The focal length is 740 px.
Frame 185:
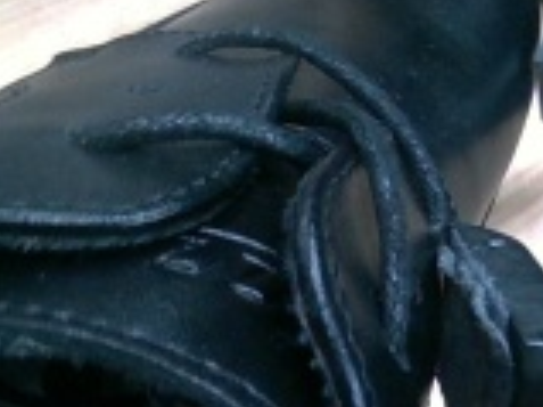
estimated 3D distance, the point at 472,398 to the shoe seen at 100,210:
45 mm
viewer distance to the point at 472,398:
80 mm
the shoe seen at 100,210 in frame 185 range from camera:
75 mm
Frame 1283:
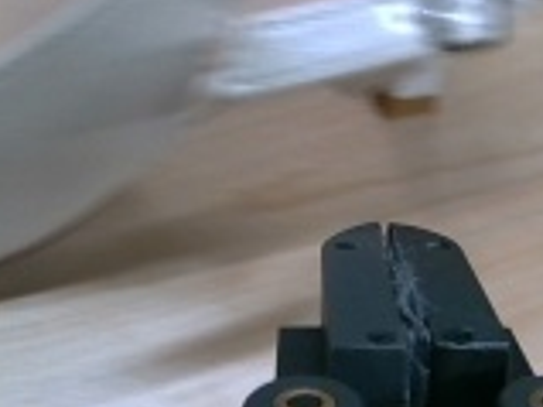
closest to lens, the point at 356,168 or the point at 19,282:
the point at 19,282
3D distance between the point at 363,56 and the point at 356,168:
77 mm
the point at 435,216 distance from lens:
173 mm
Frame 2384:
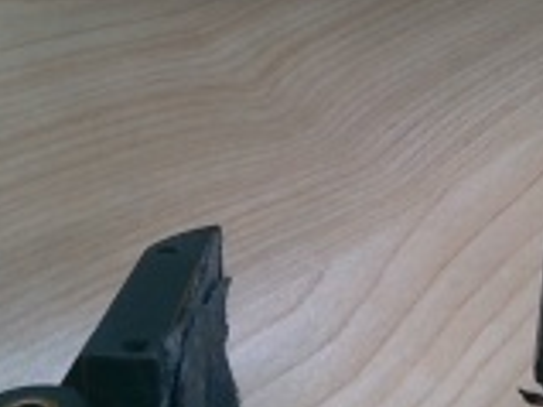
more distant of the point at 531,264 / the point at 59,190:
the point at 531,264
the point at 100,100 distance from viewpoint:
166 mm
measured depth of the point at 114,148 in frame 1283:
125 mm
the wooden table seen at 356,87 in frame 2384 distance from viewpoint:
190 mm
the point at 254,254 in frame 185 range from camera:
80 mm
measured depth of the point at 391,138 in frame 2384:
184 mm
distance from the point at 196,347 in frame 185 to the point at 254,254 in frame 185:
14 mm
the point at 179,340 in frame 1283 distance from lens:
145 mm
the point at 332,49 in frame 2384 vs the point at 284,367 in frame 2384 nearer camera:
the point at 284,367 in frame 2384
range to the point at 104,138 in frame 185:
86 mm
